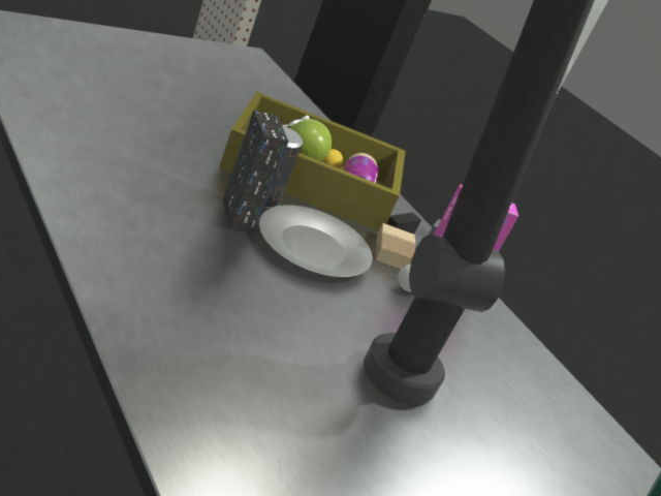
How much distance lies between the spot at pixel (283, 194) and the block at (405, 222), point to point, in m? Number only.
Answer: 0.21
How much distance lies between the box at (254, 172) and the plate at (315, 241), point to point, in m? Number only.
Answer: 0.17
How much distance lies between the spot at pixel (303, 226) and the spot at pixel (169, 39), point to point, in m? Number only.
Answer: 0.71
